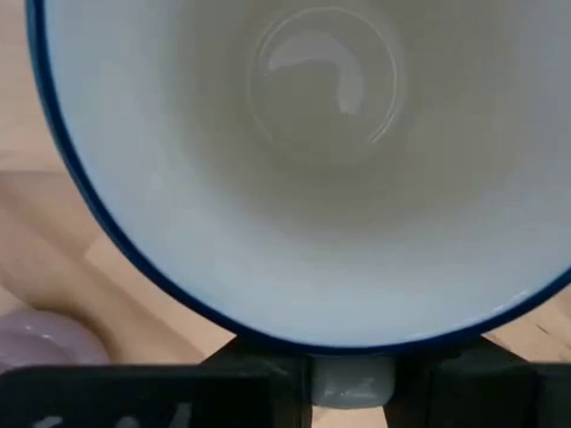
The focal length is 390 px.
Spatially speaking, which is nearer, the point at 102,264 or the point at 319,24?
the point at 319,24

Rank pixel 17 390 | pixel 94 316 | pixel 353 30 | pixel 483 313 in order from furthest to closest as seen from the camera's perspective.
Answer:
1. pixel 94 316
2. pixel 353 30
3. pixel 483 313
4. pixel 17 390

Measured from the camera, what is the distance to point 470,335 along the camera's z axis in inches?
2.43

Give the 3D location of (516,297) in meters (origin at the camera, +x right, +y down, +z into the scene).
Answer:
(0.038, 0.014, 0.060)

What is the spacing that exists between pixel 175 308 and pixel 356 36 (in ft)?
0.639

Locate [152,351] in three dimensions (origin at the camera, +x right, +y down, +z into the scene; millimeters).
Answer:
(-87, 91, 259)

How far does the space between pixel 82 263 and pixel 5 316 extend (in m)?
0.065

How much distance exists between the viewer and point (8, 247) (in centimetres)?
24.8

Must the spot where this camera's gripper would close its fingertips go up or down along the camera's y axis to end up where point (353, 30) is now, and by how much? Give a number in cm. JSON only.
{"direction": "up", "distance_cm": 8.3}

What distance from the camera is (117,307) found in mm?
253

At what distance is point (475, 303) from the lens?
0.062 meters

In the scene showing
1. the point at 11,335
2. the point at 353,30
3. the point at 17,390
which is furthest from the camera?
the point at 11,335

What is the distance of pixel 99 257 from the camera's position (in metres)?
0.246

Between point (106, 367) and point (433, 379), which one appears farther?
point (433, 379)

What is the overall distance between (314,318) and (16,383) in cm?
4.4

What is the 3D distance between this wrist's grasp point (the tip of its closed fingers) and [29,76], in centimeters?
16.8

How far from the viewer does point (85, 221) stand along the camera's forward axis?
241 millimetres

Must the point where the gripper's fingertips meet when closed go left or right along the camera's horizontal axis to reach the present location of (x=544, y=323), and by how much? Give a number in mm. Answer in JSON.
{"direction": "right", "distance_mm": 150}

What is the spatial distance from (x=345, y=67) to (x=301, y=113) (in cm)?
2.2

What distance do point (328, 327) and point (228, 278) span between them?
20mm

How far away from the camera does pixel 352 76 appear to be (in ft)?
0.444

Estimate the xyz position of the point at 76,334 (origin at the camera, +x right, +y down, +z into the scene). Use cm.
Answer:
(-12.8, 7.4, 24.3)

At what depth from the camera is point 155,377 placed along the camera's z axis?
35 mm

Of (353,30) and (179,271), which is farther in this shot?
(353,30)

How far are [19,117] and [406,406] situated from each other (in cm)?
19.8

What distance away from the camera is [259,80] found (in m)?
0.133

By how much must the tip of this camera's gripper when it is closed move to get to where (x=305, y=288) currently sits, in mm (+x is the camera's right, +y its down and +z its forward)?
(-13, -5, -33)
